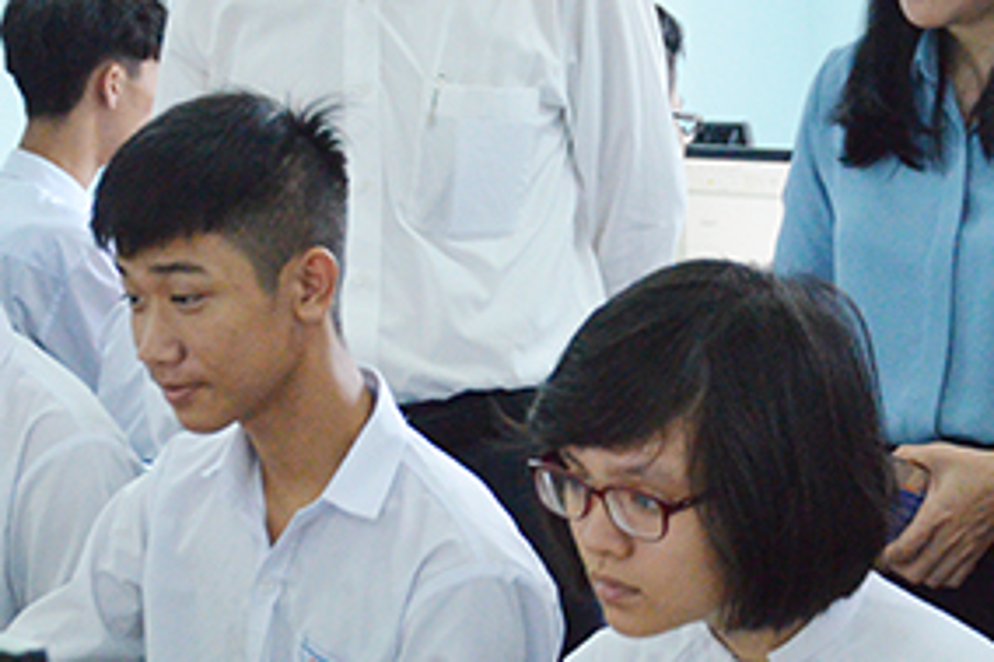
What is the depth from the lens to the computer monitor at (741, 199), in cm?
395.3
